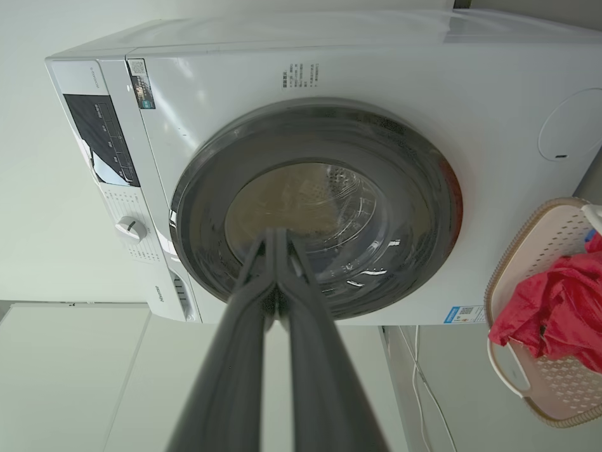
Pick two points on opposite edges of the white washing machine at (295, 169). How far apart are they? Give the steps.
Real size ≈ 81.2 cm
Edge pixels: (92, 173), (590, 164)
Apparent size = √((590 − 92)² + (173 − 164)²) = 498 px
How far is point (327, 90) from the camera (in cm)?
41.5
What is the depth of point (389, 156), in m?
0.44
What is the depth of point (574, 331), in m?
0.43
